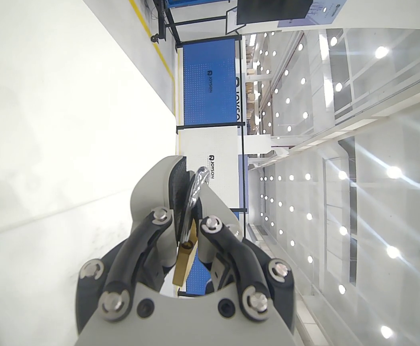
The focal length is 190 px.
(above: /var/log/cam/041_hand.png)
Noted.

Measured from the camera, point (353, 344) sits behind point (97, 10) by 331 cm.
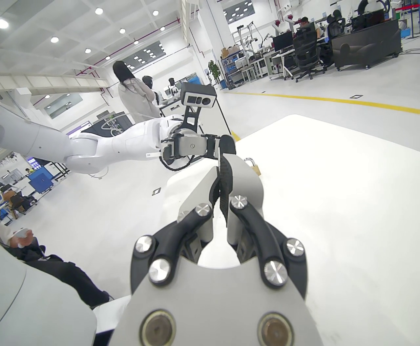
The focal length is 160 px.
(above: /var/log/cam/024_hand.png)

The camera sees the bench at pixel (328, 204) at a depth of 27 cm.
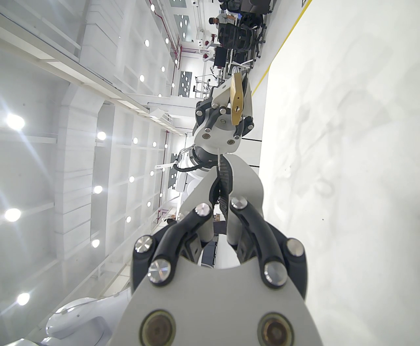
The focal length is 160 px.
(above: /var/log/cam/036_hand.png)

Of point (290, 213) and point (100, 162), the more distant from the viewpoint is point (100, 162).
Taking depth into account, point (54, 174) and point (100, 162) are 107 cm apart.
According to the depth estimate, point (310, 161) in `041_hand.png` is 611 cm from the camera.
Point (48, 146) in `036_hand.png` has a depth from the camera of 263 cm.
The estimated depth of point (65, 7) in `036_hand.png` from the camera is 238 cm.
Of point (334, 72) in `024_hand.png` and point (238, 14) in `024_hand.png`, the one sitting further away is point (238, 14) in `024_hand.png`.
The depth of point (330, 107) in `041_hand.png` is 519 cm.
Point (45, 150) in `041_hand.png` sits 19 cm from the camera.
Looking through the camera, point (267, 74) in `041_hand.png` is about 714 cm away.
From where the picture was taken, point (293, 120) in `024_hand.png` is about 60 cm away.
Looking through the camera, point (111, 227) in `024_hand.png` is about 201 cm away.
